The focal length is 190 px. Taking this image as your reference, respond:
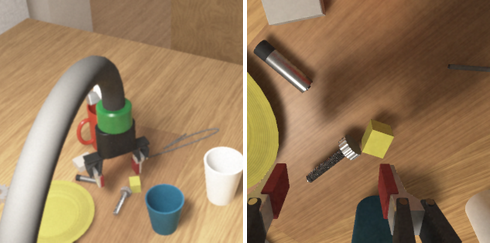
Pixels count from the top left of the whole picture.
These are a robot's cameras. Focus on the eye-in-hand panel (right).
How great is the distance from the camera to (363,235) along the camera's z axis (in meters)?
0.186

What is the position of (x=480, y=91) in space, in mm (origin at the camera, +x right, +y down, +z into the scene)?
(101, -28, 183)

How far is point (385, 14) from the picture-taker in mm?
149

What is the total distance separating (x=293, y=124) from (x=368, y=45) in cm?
10.4

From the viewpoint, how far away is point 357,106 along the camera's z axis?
181mm

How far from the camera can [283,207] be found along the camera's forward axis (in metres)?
0.234

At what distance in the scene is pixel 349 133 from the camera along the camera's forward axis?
19.3 cm

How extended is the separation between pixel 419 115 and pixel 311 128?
0.352ft

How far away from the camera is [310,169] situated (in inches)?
8.28

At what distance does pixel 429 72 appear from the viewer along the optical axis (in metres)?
0.172

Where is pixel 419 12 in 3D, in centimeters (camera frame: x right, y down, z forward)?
(3.9, -8.5, 15.0)

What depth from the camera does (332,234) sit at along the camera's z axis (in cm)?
26.1
